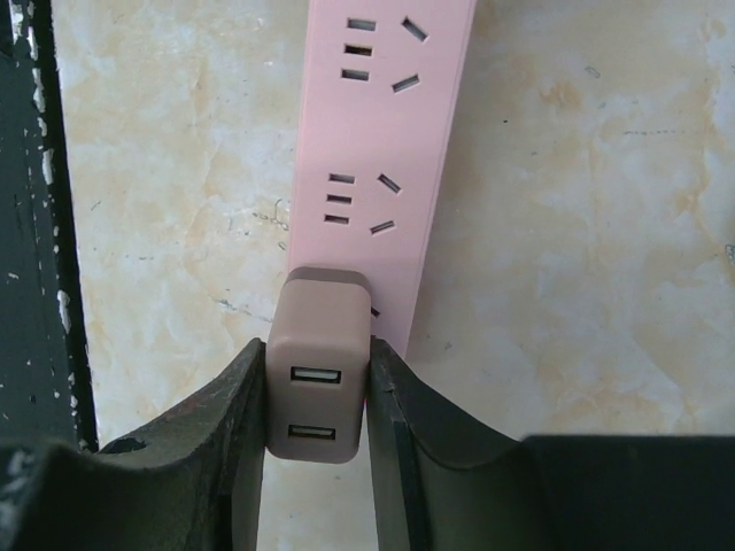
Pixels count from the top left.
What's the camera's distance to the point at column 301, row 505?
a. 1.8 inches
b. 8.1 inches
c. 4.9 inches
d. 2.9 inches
b
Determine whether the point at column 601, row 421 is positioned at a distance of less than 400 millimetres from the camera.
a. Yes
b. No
a
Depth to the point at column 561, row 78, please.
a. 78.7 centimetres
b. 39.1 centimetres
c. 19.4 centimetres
c
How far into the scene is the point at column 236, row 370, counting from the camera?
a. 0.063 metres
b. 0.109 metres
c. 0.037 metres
b
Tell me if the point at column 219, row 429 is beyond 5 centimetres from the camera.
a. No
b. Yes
b
